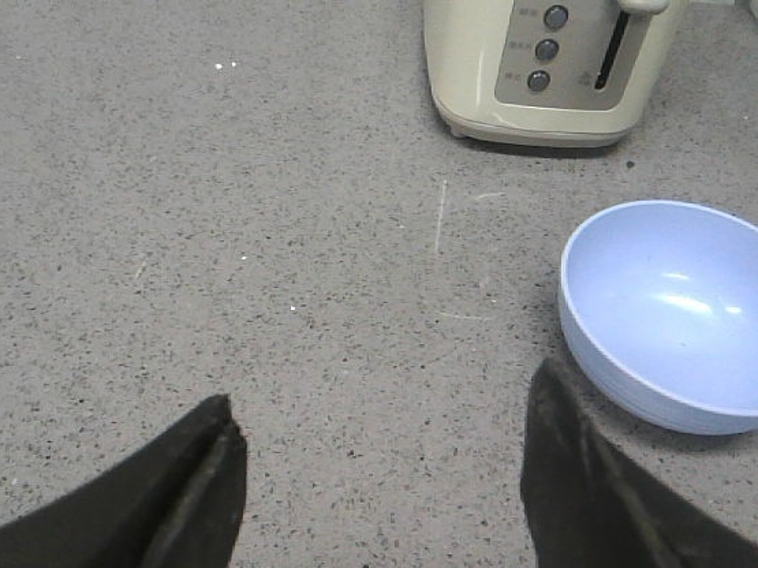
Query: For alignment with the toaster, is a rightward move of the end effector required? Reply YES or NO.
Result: YES
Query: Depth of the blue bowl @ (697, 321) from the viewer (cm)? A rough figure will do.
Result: 37 centimeters
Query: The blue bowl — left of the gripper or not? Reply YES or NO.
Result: NO
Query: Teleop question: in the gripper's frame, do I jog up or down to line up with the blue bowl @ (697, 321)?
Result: down
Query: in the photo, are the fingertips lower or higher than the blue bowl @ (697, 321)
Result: lower
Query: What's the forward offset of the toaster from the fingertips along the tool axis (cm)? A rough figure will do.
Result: 34 centimeters
